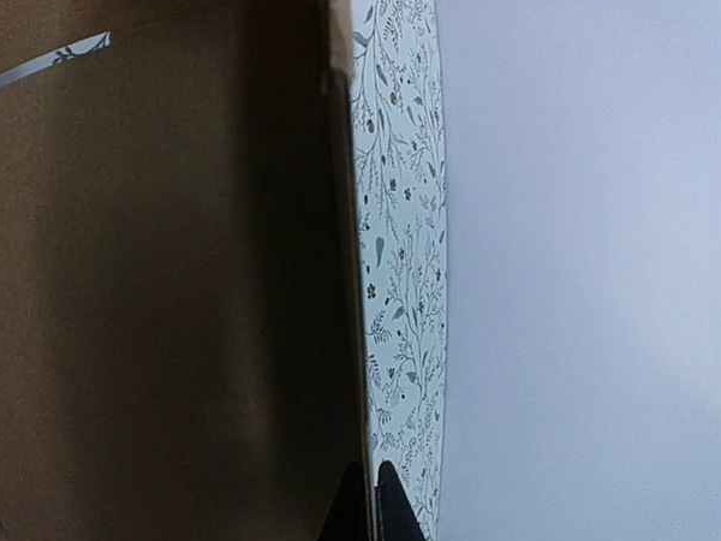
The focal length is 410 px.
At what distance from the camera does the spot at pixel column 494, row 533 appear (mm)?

583 millimetres

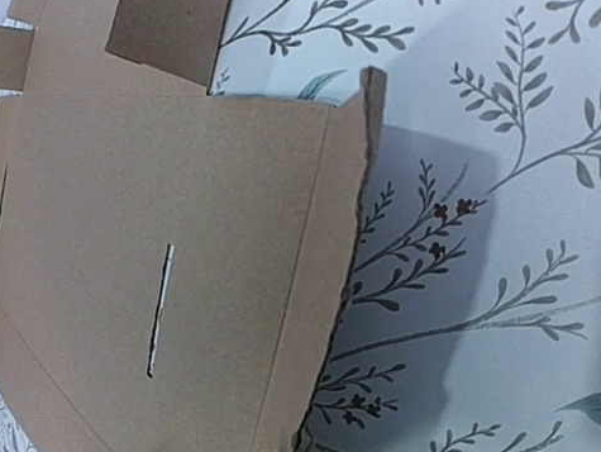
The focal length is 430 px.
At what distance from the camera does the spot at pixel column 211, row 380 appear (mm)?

147 millimetres

